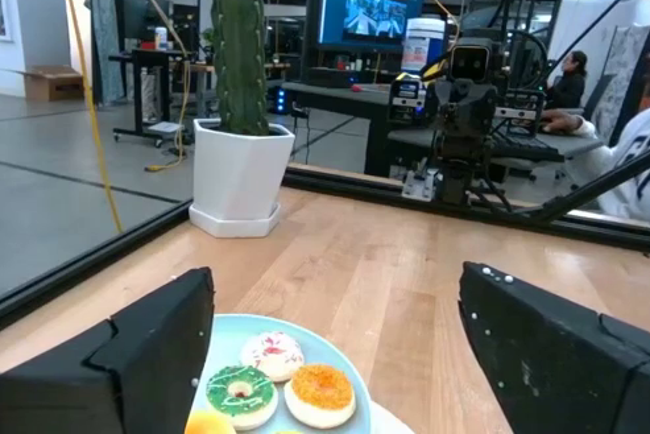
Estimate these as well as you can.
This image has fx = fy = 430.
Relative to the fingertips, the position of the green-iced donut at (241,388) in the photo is lower.
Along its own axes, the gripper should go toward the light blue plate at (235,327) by 0.06 metres to the left and 0.17 metres down.
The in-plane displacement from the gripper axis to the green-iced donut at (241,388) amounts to 0.05 metres to the left and 0.17 metres down.
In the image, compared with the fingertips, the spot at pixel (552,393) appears lower.
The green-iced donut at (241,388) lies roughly 0.22 metres from the fingertips.
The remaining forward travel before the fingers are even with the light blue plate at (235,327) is 0.21 metres.
